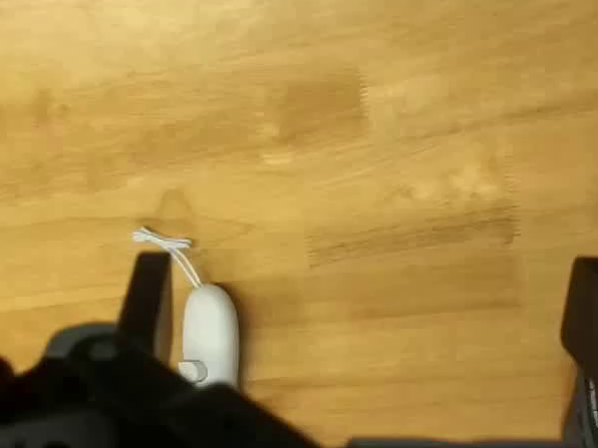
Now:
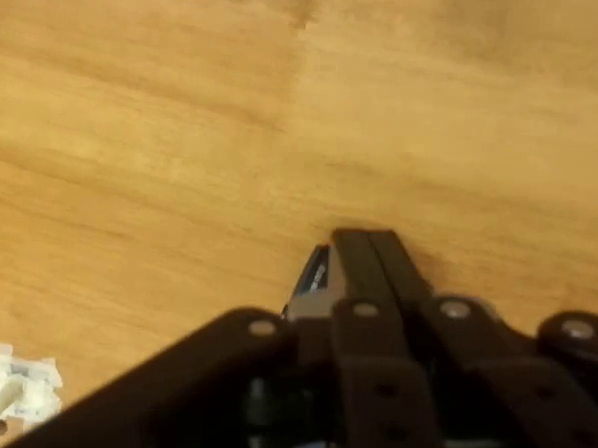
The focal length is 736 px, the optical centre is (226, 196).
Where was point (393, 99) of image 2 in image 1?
hidden
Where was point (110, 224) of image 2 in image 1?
[428, 398]
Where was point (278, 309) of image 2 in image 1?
[561, 410]
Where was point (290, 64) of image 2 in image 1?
[511, 266]
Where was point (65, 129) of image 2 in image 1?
[376, 353]
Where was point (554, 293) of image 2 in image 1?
out of view
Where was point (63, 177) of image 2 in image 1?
[385, 382]
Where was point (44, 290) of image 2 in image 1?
out of view
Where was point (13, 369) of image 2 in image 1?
out of view
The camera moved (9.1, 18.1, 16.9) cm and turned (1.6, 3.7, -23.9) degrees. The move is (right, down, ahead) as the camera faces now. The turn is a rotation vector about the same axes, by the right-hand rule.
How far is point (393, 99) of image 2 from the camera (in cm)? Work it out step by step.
Match in image 1: hidden, so can't triangulate
Depth ≈ 31.3 cm
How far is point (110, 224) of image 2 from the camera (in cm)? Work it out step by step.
Match in image 1: (428, 398)
Lens distortion: small
With the camera's turn undone = (428, 398) rotated by (-1.6, -3.7, 23.9) degrees = (278, 472)
Parallax in y = 472 − 224 = 248 px
Pixels from centre = 472 − 196 = 276 px
Depth = (focal length × move down − pixels from centre × move ahead) ÷ parallax = (736 × 18.1 − 276 × 16.9) ÷ 248 = (13321.6 − 4664.4) ÷ 248 = 8657.2 ÷ 248 = 34.9 cm
